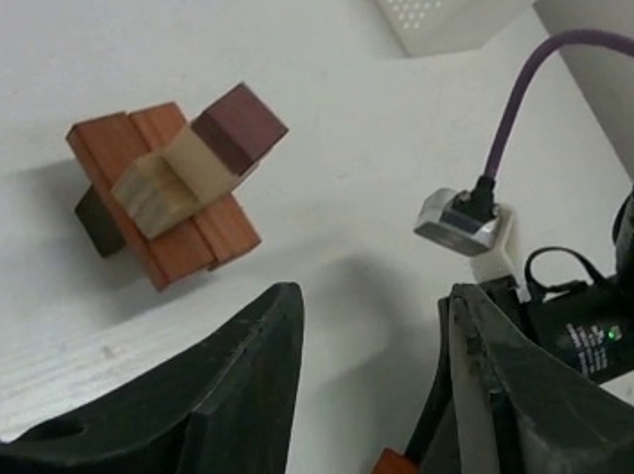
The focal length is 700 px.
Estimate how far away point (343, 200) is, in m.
0.467
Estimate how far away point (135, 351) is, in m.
0.334
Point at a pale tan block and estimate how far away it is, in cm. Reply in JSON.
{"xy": [153, 196], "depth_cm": 30.3}
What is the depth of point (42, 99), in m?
0.360
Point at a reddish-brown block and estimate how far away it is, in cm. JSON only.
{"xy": [237, 124], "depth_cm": 28.7}
